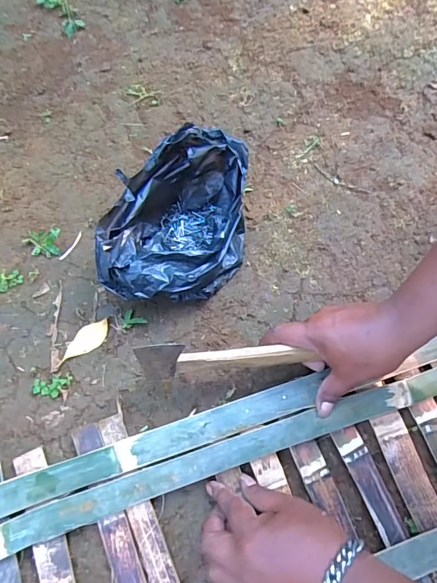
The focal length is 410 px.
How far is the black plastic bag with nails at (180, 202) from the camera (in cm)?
48.9
